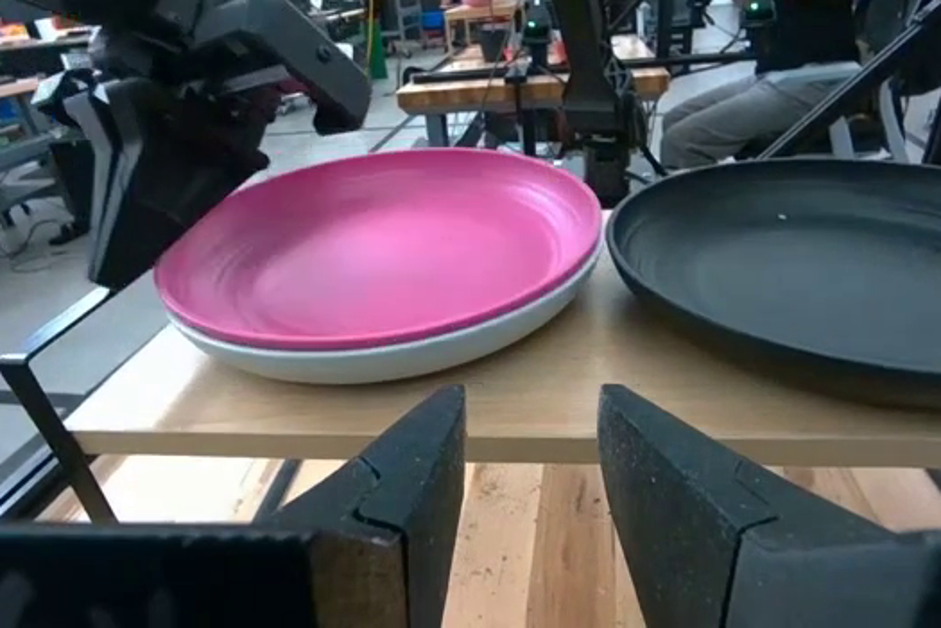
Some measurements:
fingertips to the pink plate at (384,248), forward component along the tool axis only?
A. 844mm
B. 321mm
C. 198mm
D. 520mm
C.

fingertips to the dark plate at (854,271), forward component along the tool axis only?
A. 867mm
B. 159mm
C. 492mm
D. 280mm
B.

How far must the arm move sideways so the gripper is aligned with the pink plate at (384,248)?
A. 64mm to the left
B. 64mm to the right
A.

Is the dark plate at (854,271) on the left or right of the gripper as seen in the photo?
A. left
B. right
B.

